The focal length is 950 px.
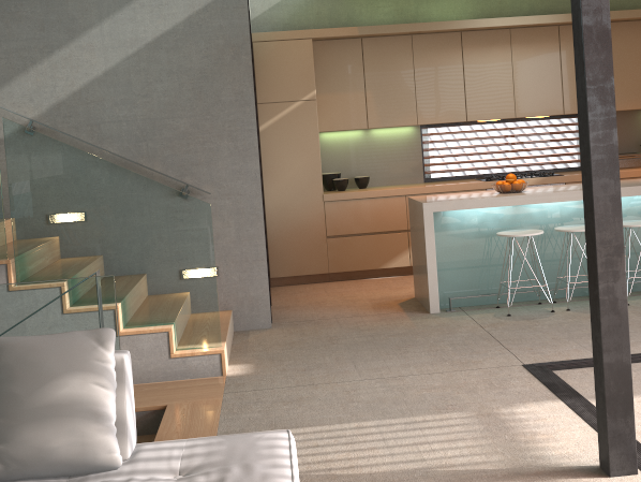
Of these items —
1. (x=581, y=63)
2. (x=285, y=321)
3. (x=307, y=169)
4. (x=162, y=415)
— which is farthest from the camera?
(x=307, y=169)

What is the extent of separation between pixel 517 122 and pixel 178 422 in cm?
635

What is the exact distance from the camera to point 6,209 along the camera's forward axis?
7430mm

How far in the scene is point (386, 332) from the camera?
7158 millimetres

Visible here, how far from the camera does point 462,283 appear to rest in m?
7.87

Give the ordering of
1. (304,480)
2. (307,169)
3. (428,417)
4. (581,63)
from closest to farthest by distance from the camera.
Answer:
(581,63) → (304,480) → (428,417) → (307,169)

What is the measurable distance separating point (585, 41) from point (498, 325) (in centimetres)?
358

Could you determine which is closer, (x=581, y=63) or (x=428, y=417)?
(x=581, y=63)

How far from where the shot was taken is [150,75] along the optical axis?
7380 millimetres

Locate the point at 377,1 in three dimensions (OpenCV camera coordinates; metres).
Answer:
(0.62, -2.57, 10.03)

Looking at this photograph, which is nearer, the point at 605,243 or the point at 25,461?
the point at 25,461

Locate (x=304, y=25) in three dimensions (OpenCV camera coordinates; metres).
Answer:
(-0.17, -2.31, 10.02)

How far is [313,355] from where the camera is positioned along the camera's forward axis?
6.59 meters

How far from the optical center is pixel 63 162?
6.11 m

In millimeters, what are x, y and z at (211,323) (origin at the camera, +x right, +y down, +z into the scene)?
(-708, 534, 6278)

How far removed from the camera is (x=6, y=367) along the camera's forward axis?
344 cm

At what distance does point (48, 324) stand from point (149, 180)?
2.19 metres

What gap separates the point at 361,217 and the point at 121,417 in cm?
626

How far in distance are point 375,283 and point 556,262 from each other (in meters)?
2.09

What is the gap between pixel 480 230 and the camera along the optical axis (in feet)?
25.7

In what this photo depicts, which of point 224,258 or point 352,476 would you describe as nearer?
point 352,476

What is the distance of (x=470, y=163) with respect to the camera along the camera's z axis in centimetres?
1044

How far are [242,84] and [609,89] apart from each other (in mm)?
4074
